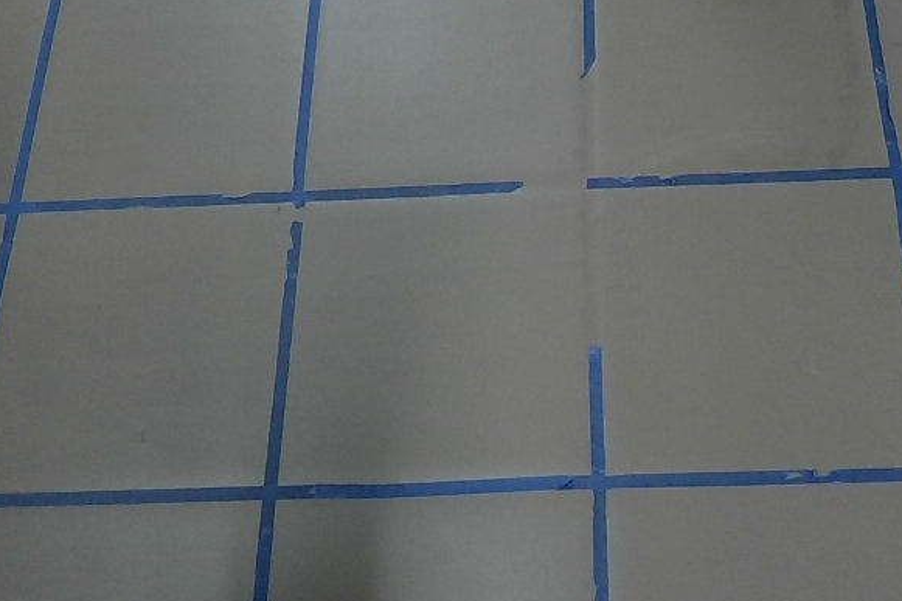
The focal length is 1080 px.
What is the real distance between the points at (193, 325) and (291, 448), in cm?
13.4
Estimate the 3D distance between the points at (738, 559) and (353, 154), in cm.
44.1
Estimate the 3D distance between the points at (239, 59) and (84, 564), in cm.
42.6
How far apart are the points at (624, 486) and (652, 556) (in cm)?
5.1
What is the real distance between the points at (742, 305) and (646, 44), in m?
0.248
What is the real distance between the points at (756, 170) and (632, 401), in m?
0.215
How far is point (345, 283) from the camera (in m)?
0.861
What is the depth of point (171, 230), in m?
0.891
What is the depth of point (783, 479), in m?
0.778
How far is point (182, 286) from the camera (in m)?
0.869
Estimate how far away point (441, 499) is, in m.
0.788
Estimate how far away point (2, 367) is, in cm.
84.4
